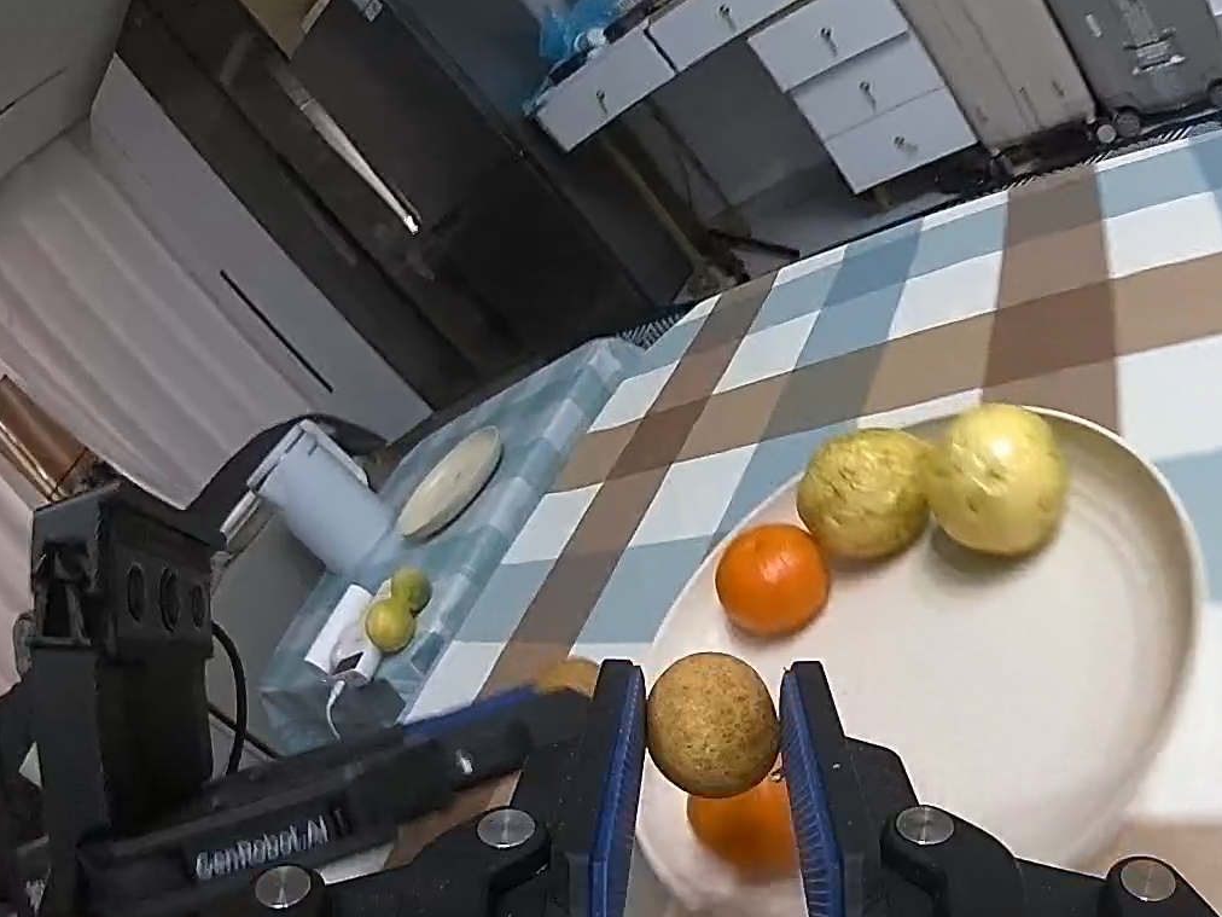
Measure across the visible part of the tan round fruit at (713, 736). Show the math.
Real span ≈ 2.4 cm
Edges: (713, 653), (713, 796)
Span in the image = 796 − 653 = 143 px
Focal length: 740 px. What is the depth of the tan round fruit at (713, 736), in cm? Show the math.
Depth = focal length × real span ÷ span in the image = 740 × 2.4 ÷ 143 = 12.4 cm
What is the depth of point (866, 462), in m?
0.256
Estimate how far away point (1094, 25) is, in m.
1.161
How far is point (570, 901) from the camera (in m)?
0.066
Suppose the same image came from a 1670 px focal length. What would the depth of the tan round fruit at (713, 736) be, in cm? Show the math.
Depth = focal length × real span ÷ span in the image = 1670 × 2.4 ÷ 143 = 28.0 cm
